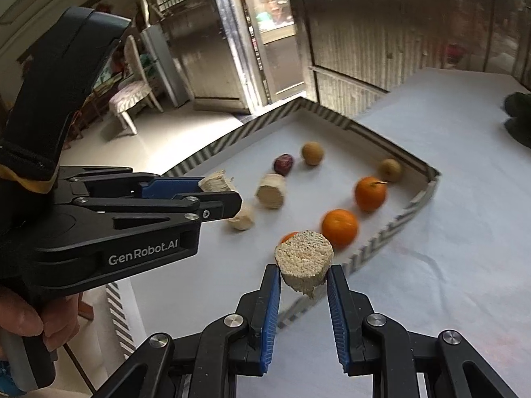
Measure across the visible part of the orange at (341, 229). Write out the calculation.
Physical size: about 3.1 cm
Endpoints: (327, 213), (352, 240)
Size in the image = sqrt((352 - 327)^2 + (240 - 213)^2) = 37 px
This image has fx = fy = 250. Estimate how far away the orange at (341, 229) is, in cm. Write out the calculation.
Distance = focal length * physical size / size in the image = 250 * 3.1 / 37 = 20.9 cm
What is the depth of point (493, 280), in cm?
17.1
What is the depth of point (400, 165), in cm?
24.7
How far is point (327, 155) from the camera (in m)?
0.29
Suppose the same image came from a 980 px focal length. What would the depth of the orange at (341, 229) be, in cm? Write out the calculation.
Distance = focal length * physical size / size in the image = 980 * 3.1 / 37 = 82.1 cm
